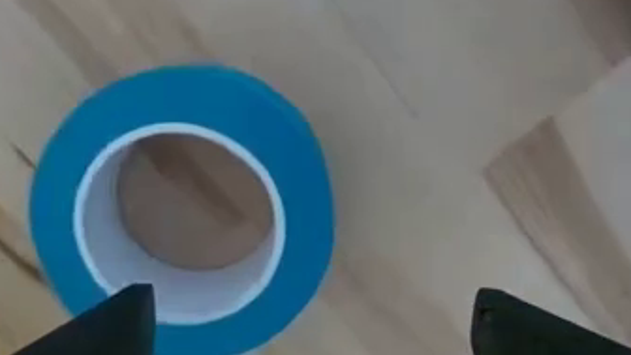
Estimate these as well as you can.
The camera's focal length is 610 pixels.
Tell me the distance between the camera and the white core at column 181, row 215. 146 millimetres
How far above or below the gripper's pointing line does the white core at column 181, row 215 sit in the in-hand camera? 3 millimetres up
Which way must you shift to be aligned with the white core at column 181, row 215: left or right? left
